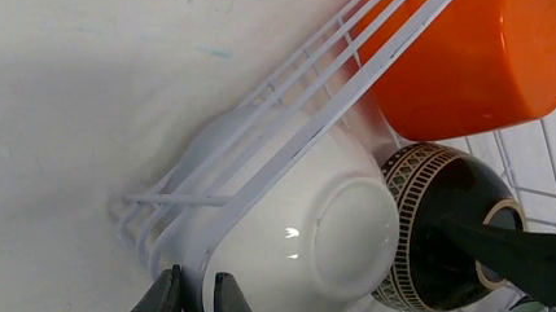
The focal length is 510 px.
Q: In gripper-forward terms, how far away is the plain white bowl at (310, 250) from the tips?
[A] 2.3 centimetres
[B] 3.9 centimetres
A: [B]
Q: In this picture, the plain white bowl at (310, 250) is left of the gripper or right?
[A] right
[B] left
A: [A]
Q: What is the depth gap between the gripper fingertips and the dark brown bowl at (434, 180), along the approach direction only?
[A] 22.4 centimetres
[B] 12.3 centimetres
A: [B]
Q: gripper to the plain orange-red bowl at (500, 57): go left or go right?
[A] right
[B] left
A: [A]
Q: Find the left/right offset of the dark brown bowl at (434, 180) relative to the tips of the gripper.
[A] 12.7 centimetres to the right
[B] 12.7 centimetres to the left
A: [A]
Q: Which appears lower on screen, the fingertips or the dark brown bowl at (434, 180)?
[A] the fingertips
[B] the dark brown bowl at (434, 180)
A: [A]
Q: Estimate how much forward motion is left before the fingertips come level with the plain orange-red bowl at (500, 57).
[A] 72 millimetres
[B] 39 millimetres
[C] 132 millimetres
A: [C]
